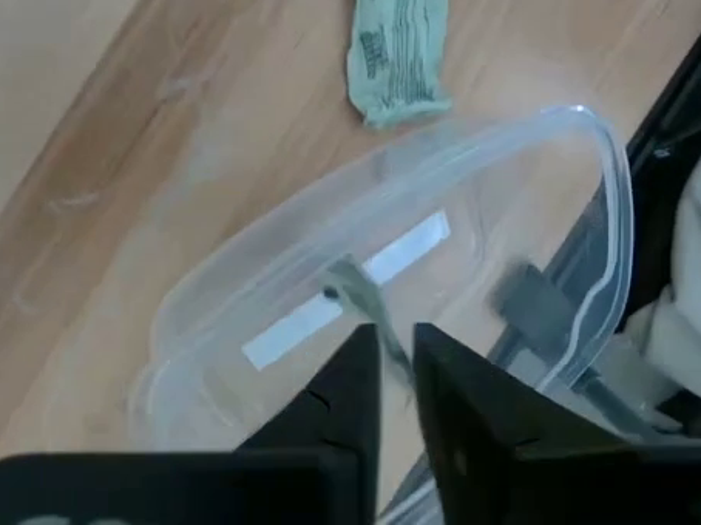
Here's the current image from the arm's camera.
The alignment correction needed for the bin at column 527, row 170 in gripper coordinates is 58 mm to the right and 20 mm up.
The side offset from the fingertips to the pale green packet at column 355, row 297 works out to 7 mm to the left.
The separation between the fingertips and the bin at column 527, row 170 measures 110 mm.
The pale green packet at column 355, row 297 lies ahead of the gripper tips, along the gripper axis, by 52 mm.
